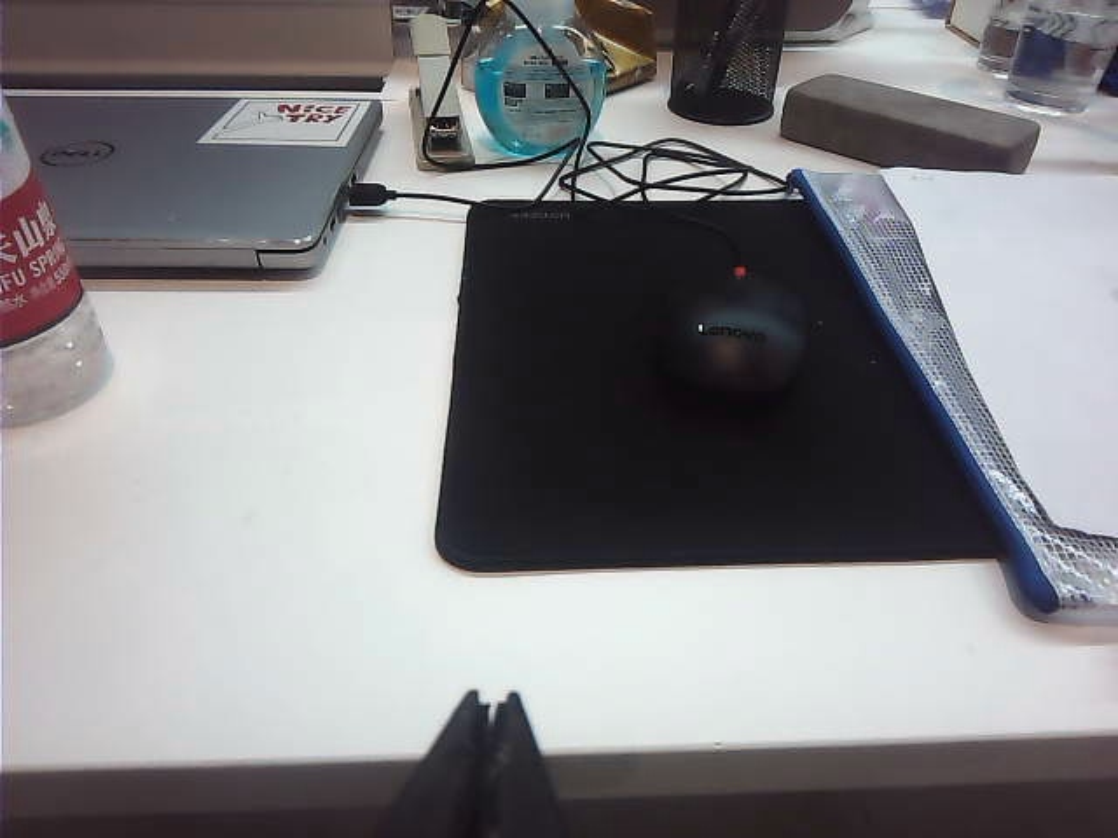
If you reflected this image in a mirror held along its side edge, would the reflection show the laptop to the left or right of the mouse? right
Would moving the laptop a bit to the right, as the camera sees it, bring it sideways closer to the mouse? yes
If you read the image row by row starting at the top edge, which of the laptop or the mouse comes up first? the laptop
